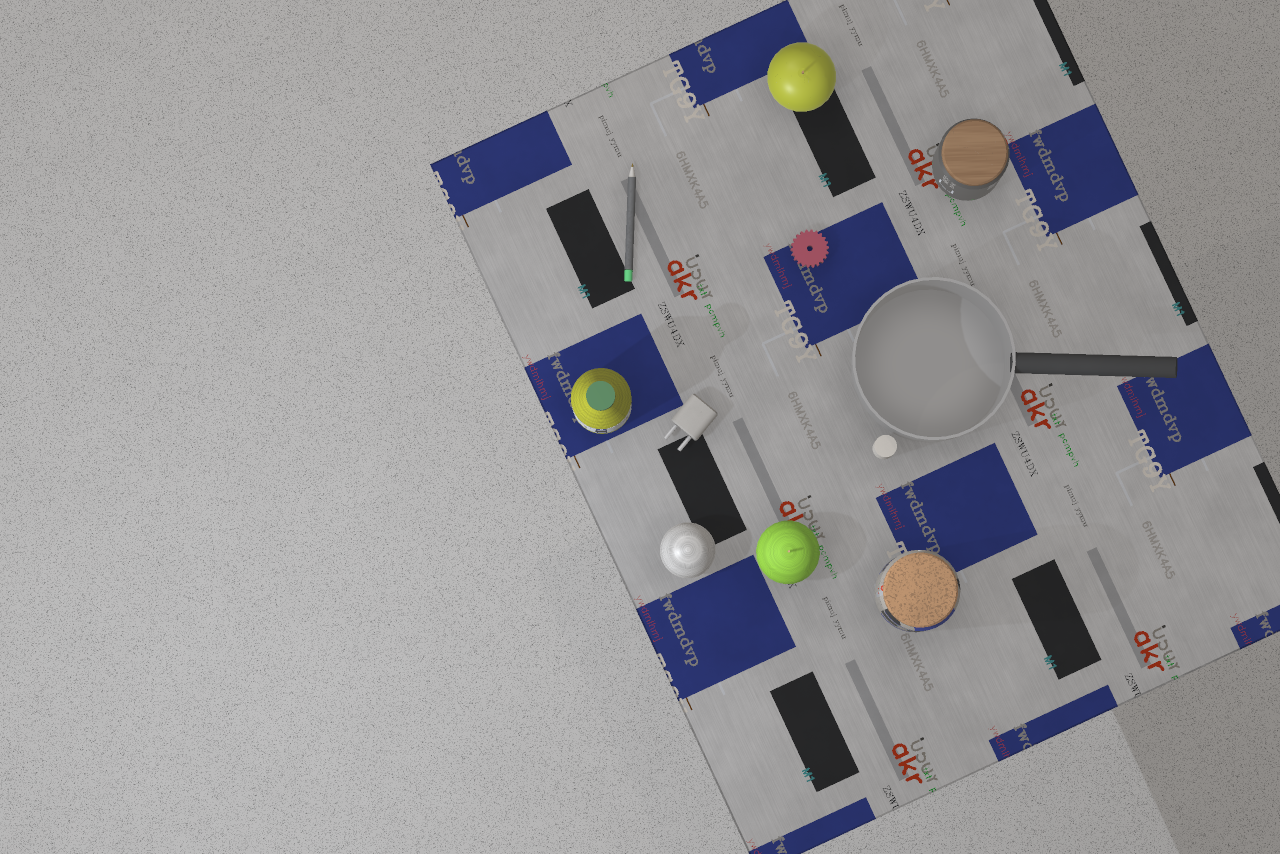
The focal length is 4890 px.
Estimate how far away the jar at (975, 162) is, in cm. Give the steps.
Physical size ≈ 7.3 cm
Opposite edges: (939, 144), (1002, 175)
Size in pixels = √((1002 − 939)² + (175 − 144)²) = 70 px
Depth = focal length × physical size / size in pixels = 4890 × 7.3 / 70 = 510.0 cm
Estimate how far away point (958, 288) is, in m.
5.12
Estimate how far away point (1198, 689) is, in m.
5.83
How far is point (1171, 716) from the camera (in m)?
5.83
